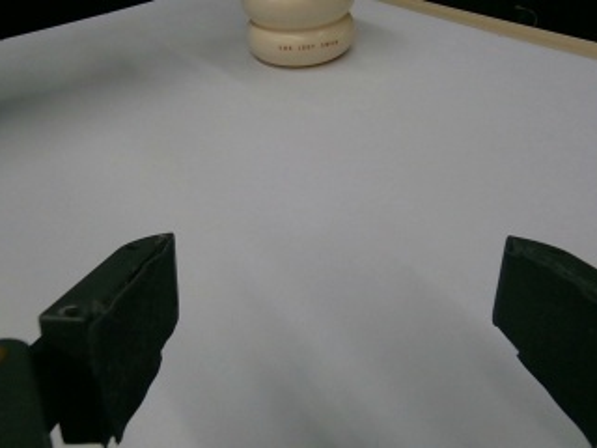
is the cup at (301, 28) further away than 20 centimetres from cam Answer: yes
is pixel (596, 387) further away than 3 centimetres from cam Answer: yes
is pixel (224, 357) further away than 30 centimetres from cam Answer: no
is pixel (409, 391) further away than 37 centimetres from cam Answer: no
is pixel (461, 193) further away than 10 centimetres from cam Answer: yes
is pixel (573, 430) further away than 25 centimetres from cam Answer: no
